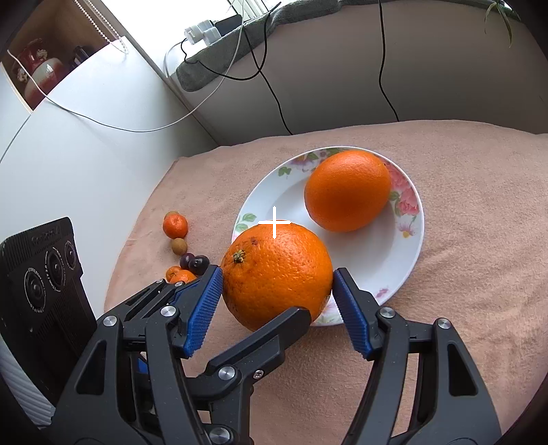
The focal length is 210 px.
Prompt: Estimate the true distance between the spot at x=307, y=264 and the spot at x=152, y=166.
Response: ~48.9 cm.

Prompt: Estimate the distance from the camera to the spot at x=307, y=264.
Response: ~10.4 cm.

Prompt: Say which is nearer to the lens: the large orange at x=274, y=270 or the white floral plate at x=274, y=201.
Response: The large orange.

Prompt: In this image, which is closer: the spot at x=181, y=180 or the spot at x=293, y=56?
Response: The spot at x=293, y=56.

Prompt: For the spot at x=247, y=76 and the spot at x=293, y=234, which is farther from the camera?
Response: The spot at x=247, y=76.

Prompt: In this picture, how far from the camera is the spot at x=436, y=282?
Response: ~12.8 cm.

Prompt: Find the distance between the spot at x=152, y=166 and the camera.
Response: ~44.6 cm.

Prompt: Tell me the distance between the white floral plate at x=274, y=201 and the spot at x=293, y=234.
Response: ~12.2 cm.

